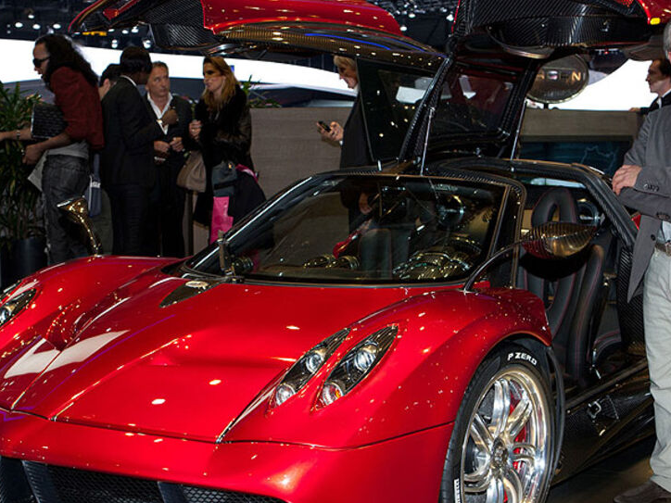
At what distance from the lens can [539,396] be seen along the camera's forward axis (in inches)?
121

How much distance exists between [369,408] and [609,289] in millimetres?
1852

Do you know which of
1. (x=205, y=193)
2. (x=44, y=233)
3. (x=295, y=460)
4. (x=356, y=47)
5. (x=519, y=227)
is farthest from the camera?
(x=44, y=233)

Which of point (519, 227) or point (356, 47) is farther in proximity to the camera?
point (356, 47)

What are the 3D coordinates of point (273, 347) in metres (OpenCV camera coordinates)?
(-0.17, 0.27, 2.78)

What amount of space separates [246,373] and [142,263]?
57.4 inches

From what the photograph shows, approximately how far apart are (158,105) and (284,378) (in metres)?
5.11

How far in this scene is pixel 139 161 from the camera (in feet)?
21.4

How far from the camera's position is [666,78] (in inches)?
232

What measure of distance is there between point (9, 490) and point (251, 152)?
6.59 metres

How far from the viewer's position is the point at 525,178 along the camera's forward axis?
402 cm

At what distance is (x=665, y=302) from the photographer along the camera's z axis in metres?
3.29

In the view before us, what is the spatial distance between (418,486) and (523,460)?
2.17 feet

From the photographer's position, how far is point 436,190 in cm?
367

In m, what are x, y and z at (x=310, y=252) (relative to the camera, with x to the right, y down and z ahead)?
(-0.09, 0.00, 3.61)

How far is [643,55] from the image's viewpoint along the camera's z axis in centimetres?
461

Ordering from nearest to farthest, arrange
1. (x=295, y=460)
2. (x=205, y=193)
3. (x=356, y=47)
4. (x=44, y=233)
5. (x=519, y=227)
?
(x=295, y=460) < (x=519, y=227) < (x=356, y=47) < (x=205, y=193) < (x=44, y=233)

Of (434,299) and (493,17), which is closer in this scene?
(434,299)

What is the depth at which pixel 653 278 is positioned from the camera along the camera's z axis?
3.32 meters

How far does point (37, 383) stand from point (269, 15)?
1.92 metres

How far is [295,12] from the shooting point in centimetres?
414

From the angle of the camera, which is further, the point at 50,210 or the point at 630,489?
the point at 50,210

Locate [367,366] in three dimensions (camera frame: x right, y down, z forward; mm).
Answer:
(85, 304, 2585)
